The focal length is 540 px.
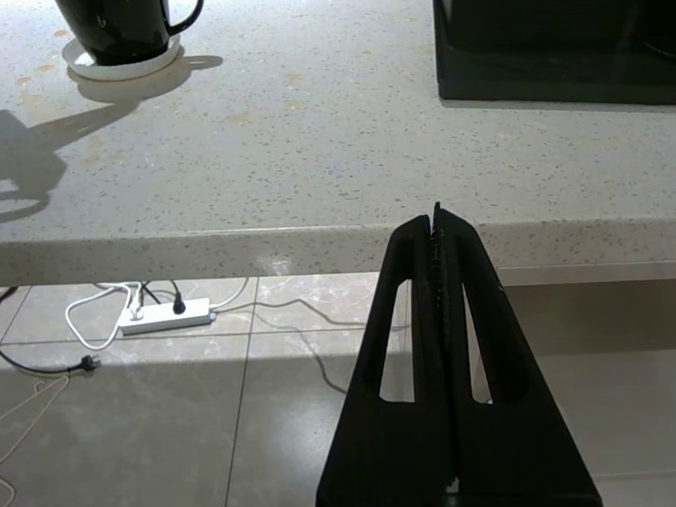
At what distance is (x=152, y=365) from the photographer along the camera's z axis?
1.307 metres

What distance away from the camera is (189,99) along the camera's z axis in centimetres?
44.0

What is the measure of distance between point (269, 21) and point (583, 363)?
56.9cm

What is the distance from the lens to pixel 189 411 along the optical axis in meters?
1.224

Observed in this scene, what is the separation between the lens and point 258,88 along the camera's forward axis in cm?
44.9

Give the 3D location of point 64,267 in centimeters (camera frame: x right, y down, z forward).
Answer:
(-16.1, 0.8, 33.4)

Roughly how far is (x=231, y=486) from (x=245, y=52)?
2.974 feet

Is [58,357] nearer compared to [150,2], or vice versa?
[150,2]

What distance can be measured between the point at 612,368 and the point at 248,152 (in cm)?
56.9

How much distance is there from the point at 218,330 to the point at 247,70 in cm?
97.5

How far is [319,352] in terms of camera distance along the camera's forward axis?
1.301 meters

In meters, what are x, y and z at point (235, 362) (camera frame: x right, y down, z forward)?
(-0.240, 0.257, 1.295)

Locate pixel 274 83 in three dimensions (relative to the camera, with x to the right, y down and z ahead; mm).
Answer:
(-52, -141, 454)

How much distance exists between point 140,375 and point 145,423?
0.407ft

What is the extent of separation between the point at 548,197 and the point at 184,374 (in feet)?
3.663

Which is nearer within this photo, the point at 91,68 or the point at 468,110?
the point at 468,110

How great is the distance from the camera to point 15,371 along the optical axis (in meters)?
1.319

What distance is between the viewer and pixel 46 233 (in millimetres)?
329

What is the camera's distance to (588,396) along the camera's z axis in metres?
0.663

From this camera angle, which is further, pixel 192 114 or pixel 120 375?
pixel 120 375

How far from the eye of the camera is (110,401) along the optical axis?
4.115 feet

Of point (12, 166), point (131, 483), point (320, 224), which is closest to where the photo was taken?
point (320, 224)

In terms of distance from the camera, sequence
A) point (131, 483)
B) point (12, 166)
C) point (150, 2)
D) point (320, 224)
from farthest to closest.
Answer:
point (131, 483) → point (150, 2) → point (12, 166) → point (320, 224)
